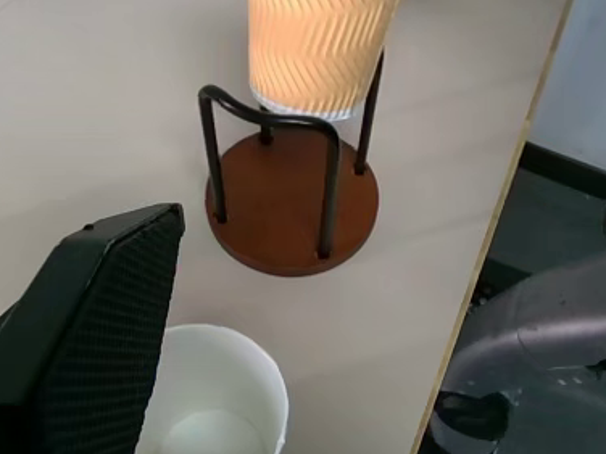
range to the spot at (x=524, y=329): 59 cm
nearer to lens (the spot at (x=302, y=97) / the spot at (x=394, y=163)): the spot at (x=302, y=97)
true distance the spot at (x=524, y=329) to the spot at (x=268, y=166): 33 cm
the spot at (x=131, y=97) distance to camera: 43 cm
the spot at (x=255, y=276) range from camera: 37 cm
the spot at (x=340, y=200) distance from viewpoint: 38 cm
